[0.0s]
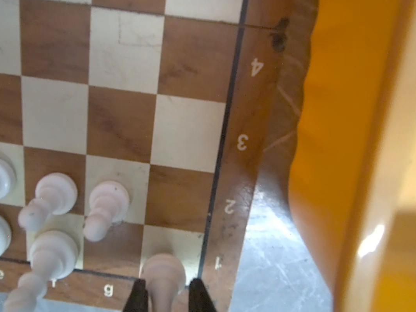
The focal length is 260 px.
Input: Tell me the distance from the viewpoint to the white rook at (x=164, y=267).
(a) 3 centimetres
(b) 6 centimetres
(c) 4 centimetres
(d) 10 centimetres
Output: (d)
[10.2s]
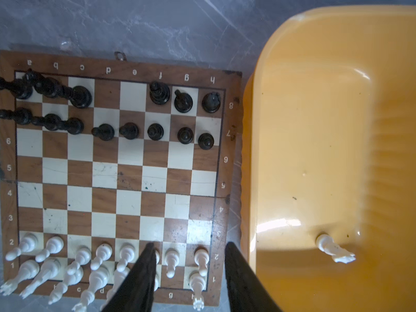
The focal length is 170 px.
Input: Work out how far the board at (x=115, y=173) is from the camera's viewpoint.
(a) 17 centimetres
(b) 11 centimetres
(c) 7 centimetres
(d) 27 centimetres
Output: (a)
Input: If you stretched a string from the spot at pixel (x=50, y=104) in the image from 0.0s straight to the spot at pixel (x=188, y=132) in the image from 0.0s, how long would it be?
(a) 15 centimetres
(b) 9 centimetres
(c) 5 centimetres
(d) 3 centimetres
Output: (c)
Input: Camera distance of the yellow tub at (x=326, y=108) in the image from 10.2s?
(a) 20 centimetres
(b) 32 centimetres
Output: (a)
